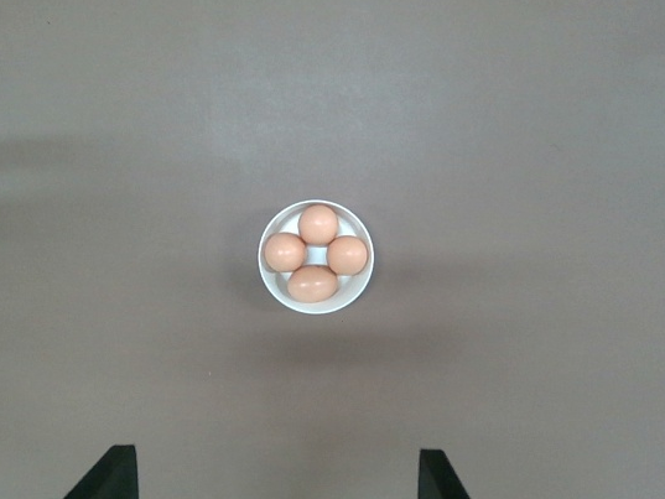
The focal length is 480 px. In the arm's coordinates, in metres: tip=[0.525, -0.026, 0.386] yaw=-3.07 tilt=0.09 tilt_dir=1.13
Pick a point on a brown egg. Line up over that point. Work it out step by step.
Brown egg: pixel (312, 285)
Where the gripper would land: (314, 278)
Error right in the picture: about -0.002 m
Error up in the picture: about -0.008 m
Picture right, in the arm's axes = (cos(yaw), sin(yaw)) = (cos(-3.07), sin(-3.07)) = (-0.997, -0.072)
Picture up, in the arm's axes = (-sin(yaw), cos(yaw)) = (0.072, -0.997)
Move = error right * picture right + error up * picture up = -0.002 * (-0.997, -0.072) + (-0.008) * (0.072, -0.997) = (0.001, 0.008) m
Goal = tip + move = (0.525, -0.026) + (0.001, 0.008) = (0.526, -0.018) m
Distance to move = sqrt(0.001^2 + 0.008^2) = 0.008 m
Lined up before the move (within 0.02 m)? 0.008 < 0.02, so yes
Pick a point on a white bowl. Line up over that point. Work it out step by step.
White bowl: pixel (284, 223)
Where the gripper would land: (314, 278)
Error right in the picture: about -0.032 m
Error up in the picture: about 0.055 m
Picture right, in the arm's axes = (cos(yaw), sin(yaw)) = (cos(-3.07), sin(-3.07)) = (-0.997, -0.072)
Picture up, in the arm's axes = (-sin(yaw), cos(yaw)) = (0.072, -0.997)
Move = error right * picture right + error up * picture up = -0.032 * (-0.997, -0.072) + 0.055 * (0.072, -0.997) = (0.036, -0.053) m
Goal = tip + move = (0.525, -0.026) + (0.036, -0.053) = (0.561, -0.079) m
Distance to move = sqrt(0.036^2 + (-0.053)^2) = 0.064 m
Lined up before the move (within 0.02 m)? 0.064 >= 0.02, so no
